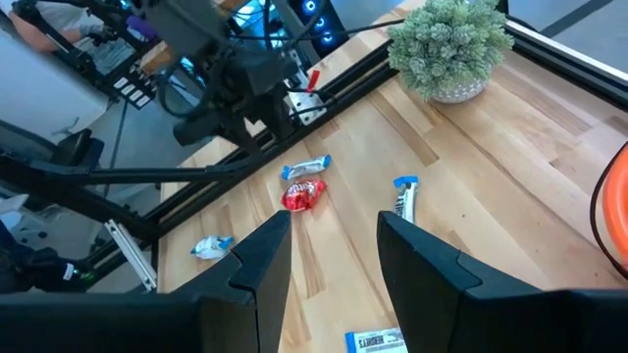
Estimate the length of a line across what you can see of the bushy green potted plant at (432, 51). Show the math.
True size ≈ 14.0 cm
Edges: (389, 51), (501, 51)
Size in pixels = 501 - 389 = 112 px
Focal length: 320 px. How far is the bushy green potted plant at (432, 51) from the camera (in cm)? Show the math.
Depth = focal length * true size / size in pixels = 320 * 14.0 / 112 = 40.0 cm
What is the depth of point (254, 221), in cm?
55.9
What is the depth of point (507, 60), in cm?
46.9
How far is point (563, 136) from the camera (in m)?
0.374
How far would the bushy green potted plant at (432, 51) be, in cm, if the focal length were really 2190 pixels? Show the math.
Depth = focal length * true size / size in pixels = 2190 * 14.0 / 112 = 273.8 cm
